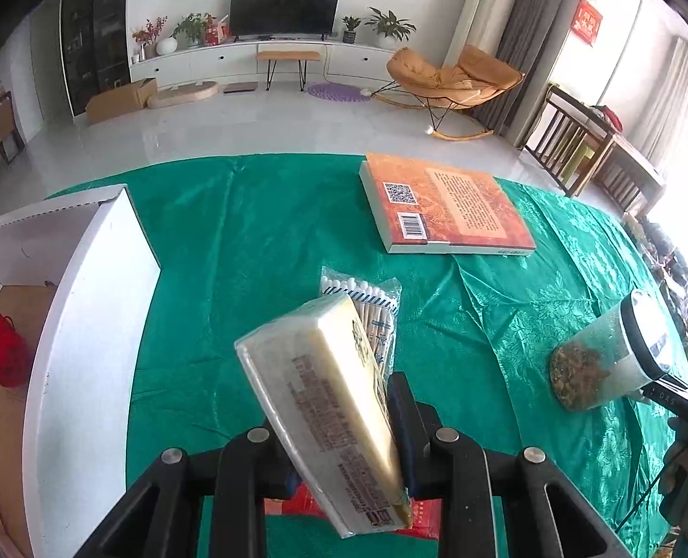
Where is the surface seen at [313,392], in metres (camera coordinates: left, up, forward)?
(0.008, -0.028, 0.067)

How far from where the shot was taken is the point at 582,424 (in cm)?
19.9

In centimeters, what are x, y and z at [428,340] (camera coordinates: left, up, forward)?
(-7.1, -5.1, 23.4)

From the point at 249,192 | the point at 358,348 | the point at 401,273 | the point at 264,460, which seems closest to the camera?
the point at 264,460

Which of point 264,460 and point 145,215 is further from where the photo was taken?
point 145,215

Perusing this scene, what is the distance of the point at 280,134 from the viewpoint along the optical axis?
4.826 ft

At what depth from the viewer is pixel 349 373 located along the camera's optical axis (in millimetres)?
71

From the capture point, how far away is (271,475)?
61 millimetres

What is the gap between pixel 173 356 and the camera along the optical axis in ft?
0.634

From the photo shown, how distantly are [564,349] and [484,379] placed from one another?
10.4 cm

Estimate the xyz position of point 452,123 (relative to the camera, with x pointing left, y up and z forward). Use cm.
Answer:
(-81.8, 121.5, 190.7)

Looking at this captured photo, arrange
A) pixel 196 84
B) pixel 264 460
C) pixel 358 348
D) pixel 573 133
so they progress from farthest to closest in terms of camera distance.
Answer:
pixel 196 84 → pixel 573 133 → pixel 358 348 → pixel 264 460

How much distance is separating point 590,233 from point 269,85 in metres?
2.333

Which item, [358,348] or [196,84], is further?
[196,84]

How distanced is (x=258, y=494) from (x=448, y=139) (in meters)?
2.057

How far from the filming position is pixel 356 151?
4.727ft

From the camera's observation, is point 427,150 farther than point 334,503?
Yes

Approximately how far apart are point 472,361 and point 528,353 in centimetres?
7.3

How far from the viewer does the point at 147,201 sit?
0.287 meters

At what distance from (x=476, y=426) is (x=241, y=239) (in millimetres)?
269

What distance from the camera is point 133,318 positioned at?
0.607 ft

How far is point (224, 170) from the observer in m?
0.332

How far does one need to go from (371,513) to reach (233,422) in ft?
0.462
